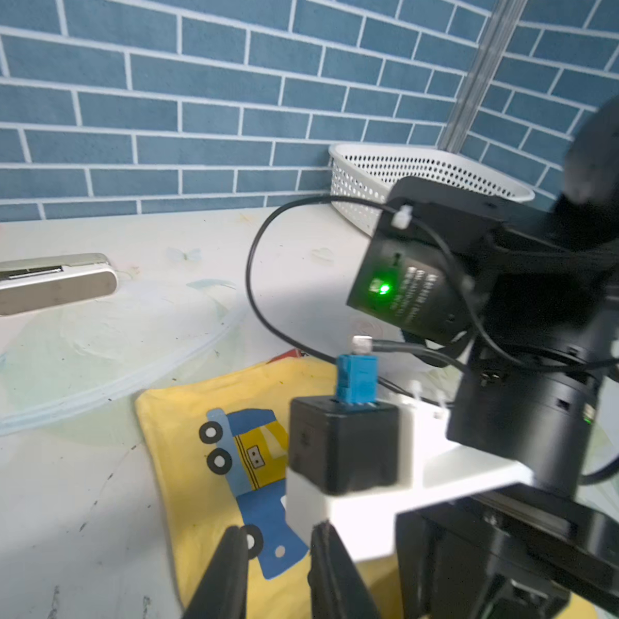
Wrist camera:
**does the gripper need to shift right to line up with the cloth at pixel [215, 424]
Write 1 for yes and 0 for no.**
0

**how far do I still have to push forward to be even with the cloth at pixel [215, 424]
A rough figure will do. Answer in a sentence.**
The axial distance from the jaws to the cloth at pixel [215, 424] is 14 cm.

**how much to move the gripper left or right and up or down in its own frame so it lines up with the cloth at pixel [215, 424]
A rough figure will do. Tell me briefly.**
It's 5 cm left and 9 cm down.

